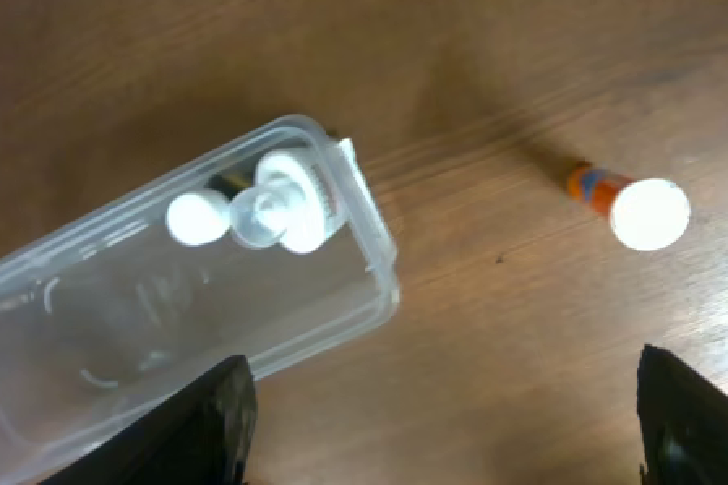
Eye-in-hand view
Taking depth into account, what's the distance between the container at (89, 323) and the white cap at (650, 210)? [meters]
0.44 m

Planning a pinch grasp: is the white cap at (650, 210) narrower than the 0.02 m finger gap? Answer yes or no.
no

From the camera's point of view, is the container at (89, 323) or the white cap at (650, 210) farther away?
the container

